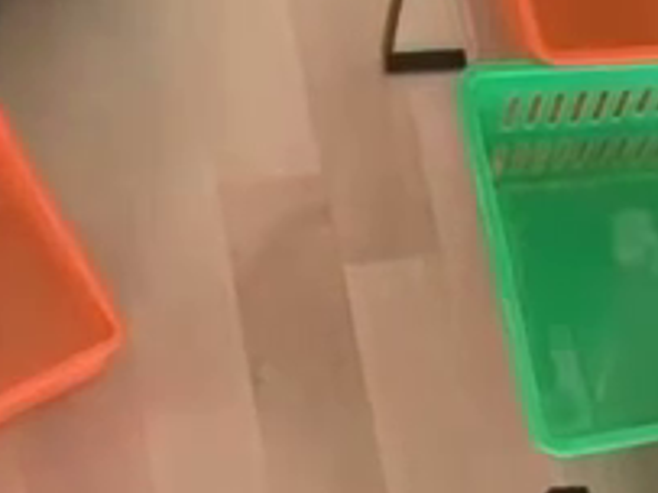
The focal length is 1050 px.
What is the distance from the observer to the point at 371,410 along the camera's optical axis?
46.8cm

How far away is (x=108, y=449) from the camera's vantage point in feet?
1.499

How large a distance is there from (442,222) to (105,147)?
0.152 metres

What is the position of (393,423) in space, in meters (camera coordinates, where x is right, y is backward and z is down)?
(0.029, -0.466, 0.078)

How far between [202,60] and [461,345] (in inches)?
7.10

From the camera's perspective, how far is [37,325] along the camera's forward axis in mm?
474

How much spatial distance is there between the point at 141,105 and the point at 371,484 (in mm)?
202

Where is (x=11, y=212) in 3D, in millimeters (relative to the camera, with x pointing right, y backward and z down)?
(-129, -489, -12)

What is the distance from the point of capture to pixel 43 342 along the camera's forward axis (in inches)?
18.59

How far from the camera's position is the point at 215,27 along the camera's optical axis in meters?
0.537

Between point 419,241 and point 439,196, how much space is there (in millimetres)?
26

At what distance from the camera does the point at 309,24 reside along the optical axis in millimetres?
540

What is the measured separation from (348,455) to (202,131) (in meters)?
0.164

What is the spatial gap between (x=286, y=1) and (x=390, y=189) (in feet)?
0.356

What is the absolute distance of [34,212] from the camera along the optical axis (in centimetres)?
47.0

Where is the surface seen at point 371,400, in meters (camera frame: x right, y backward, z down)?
(0.019, -0.470, 0.068)

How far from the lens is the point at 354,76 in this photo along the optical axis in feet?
1.743

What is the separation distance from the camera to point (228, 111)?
0.520 meters
